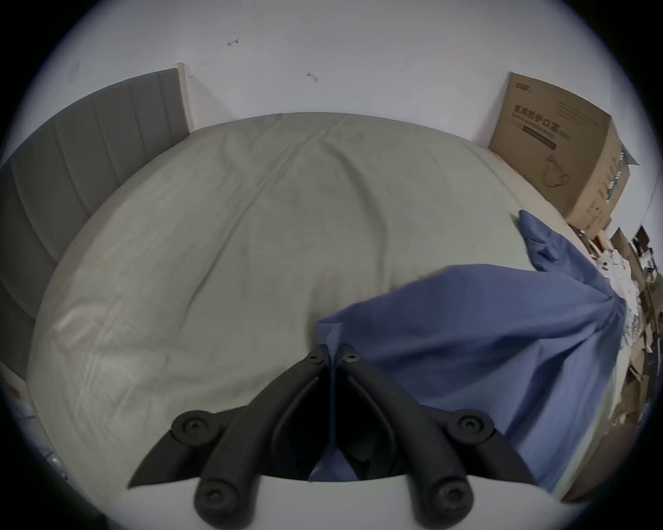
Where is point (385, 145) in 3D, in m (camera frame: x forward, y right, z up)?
(0.377, 0.121, 0.266)

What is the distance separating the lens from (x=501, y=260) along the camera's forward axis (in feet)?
0.580

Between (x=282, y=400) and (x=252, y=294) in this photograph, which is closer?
(x=282, y=400)

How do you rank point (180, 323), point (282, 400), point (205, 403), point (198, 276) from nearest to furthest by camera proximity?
point (282, 400), point (205, 403), point (180, 323), point (198, 276)

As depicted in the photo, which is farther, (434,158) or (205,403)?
(434,158)

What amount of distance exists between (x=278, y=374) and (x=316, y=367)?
0.043 metres

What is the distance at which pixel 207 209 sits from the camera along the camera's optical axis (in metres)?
0.209

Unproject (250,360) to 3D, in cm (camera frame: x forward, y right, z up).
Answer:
(11.1, -5.3, -6.2)

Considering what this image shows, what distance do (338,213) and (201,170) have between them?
296 mm

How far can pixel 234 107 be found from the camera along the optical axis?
24.47 inches

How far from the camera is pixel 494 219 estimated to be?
23.0 cm

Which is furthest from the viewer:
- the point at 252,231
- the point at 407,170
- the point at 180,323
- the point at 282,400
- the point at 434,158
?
the point at 434,158

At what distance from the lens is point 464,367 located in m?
0.112

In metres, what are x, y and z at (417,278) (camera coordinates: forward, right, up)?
(0.157, 0.073, -0.012)

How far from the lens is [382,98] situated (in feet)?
2.040

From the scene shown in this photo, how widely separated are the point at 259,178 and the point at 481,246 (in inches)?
12.02

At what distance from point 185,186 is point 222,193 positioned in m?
0.107

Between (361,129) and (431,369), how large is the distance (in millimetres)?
573

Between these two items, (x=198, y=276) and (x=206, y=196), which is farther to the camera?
(x=206, y=196)

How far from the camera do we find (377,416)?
5.3 centimetres

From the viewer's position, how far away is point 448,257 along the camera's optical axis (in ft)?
0.571

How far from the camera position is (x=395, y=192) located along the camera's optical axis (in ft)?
0.790

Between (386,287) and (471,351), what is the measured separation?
0.291ft
